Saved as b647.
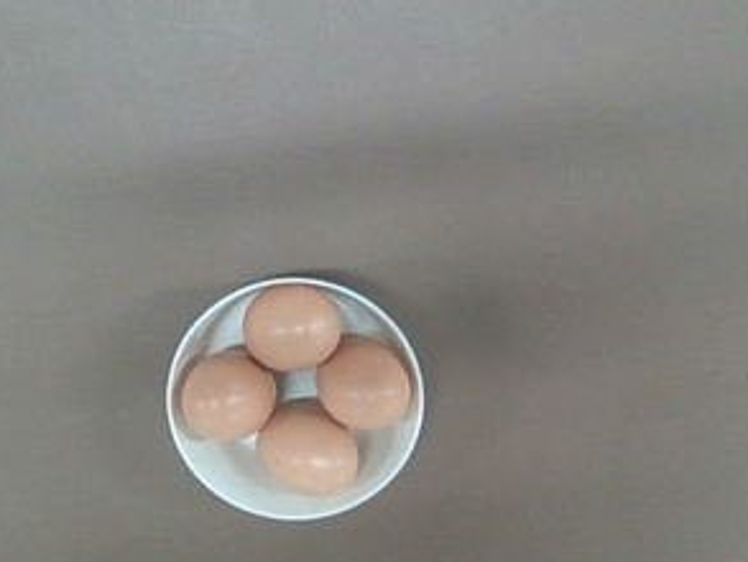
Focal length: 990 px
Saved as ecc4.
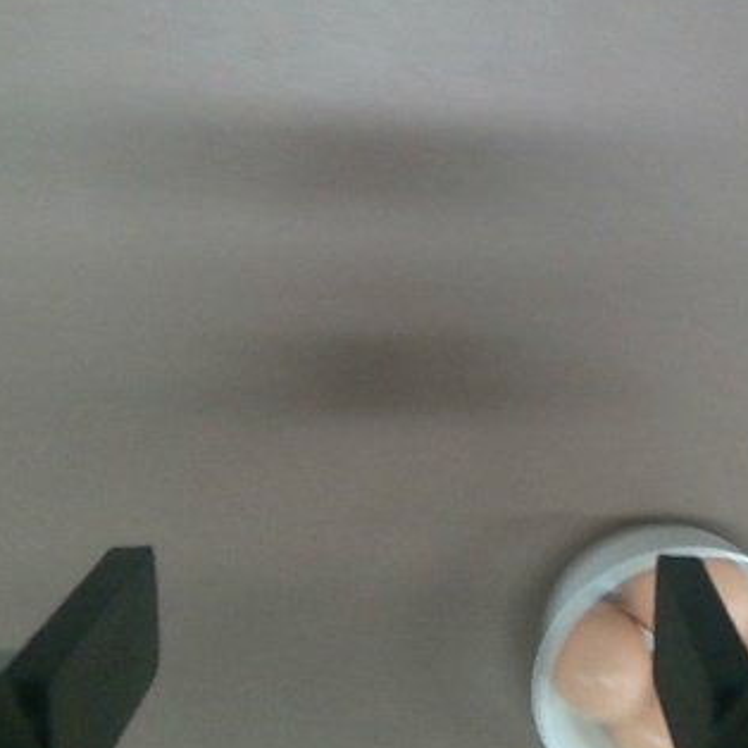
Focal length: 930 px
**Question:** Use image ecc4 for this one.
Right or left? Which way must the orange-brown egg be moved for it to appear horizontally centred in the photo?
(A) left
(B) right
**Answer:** (A) left

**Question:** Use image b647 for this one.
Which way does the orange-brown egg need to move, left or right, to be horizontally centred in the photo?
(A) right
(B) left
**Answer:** (A) right

